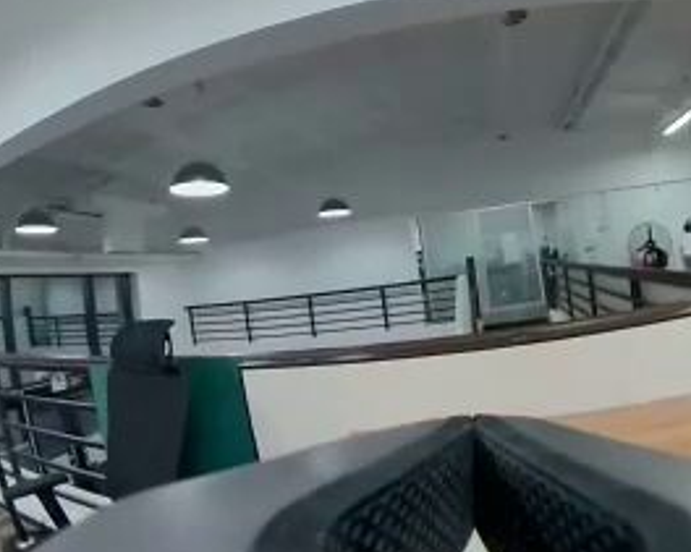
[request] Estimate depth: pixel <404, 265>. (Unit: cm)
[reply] Approximately 749.9 cm.
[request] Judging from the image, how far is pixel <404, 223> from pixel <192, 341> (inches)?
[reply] Close to 208.3 in.
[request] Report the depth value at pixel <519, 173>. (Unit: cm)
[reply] Looks like 614.9 cm.
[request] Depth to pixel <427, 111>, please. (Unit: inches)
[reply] 200.7 in, roughly.
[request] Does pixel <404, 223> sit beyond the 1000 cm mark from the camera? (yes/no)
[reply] no
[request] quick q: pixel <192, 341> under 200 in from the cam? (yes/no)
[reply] no
